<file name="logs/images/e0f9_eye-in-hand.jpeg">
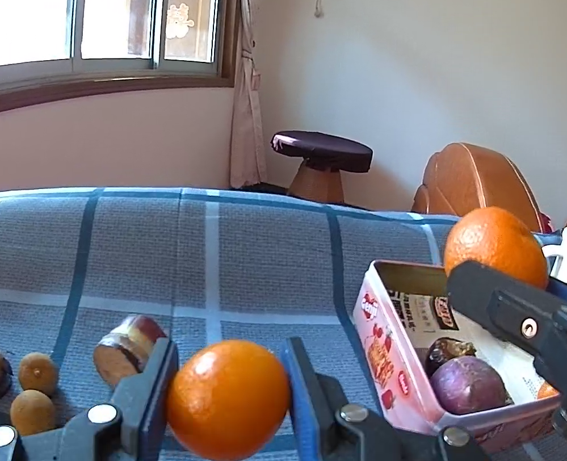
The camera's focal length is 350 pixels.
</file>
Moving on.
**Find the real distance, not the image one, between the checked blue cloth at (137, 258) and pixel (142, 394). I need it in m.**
0.191

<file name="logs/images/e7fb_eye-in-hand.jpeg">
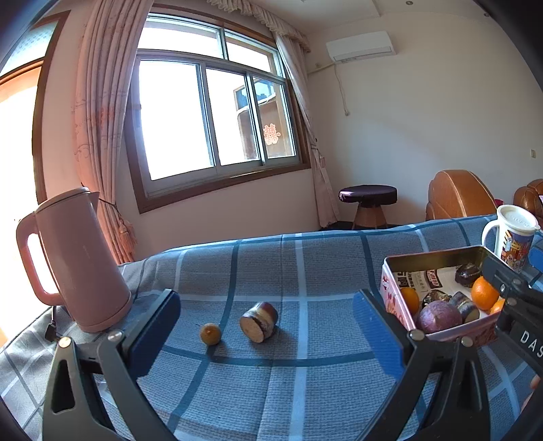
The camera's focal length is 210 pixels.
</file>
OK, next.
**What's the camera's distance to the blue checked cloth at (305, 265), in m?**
0.305

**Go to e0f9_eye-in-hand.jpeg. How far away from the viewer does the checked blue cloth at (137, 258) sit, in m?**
0.252

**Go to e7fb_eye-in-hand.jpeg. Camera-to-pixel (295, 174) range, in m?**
2.045

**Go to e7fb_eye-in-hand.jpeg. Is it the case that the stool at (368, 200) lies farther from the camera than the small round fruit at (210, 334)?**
yes

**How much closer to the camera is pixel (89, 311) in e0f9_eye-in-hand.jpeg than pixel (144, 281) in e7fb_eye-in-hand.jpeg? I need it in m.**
0.138

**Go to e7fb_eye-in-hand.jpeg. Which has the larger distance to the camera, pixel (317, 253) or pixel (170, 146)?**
pixel (170, 146)

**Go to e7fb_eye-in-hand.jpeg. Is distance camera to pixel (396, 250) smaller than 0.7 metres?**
yes

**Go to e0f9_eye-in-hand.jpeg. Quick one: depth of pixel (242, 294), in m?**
0.263

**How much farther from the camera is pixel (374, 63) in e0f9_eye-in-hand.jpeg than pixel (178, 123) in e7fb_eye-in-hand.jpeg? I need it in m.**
0.994

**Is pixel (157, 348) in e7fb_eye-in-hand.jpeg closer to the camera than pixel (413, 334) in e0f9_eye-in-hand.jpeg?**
yes

